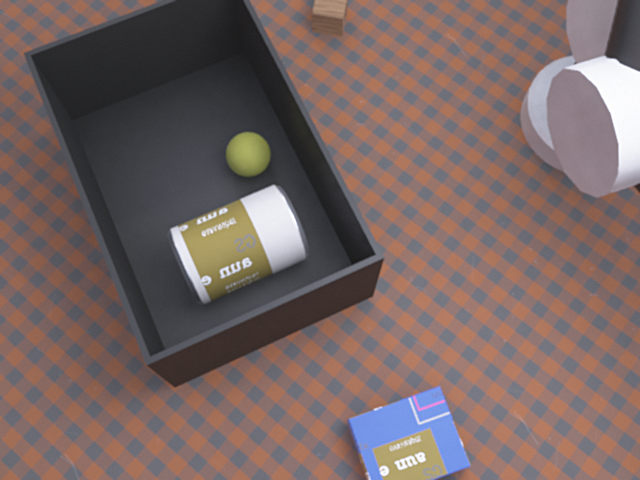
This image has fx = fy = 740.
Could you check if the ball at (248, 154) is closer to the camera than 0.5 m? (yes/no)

No

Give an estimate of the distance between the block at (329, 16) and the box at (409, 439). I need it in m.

0.426 m

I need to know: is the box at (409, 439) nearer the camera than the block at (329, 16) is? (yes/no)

Yes

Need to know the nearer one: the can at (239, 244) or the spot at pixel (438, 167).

The can at (239, 244)

